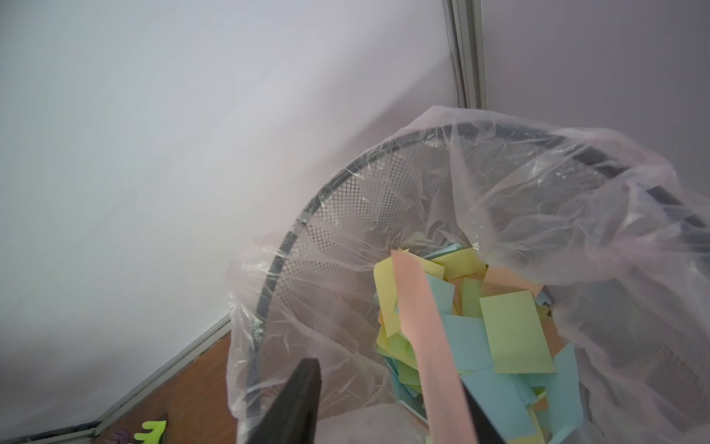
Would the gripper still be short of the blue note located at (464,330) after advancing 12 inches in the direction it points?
no

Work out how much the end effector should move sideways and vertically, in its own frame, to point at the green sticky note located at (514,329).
right by 5.8 inches, then down by 4.2 inches

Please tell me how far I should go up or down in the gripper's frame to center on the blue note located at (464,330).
down by 4.8 inches

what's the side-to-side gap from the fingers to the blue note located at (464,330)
right by 4.1 inches

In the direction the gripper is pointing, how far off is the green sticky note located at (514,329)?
4.5 inches

